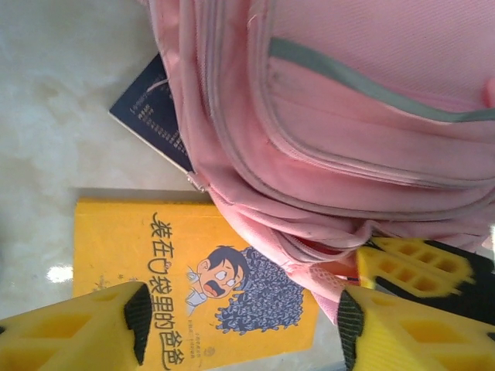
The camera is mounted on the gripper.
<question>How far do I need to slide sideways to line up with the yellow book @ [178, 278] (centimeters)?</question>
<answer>5.1 cm to the left</answer>
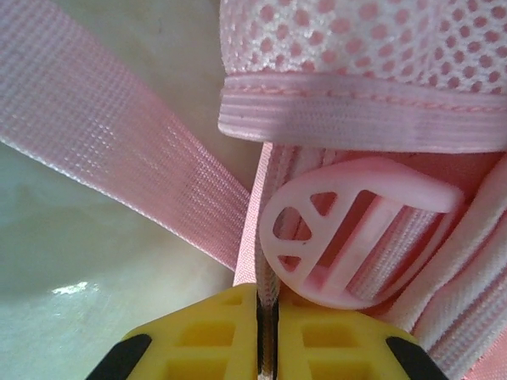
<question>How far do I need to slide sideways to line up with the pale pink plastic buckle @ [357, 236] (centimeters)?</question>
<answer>1.7 cm to the right</answer>
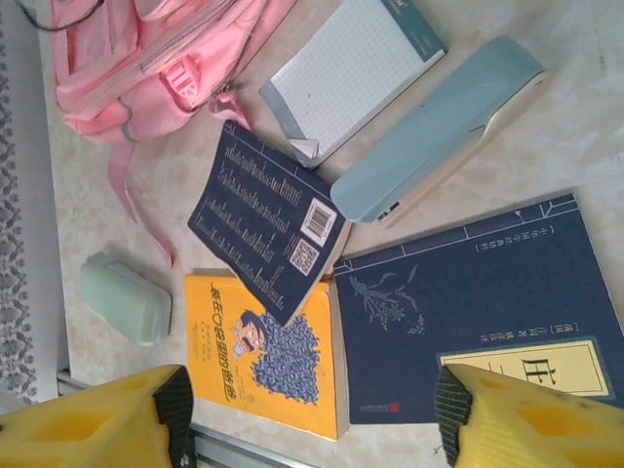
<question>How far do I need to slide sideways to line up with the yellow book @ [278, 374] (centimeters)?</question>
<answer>3.3 cm to the left</answer>
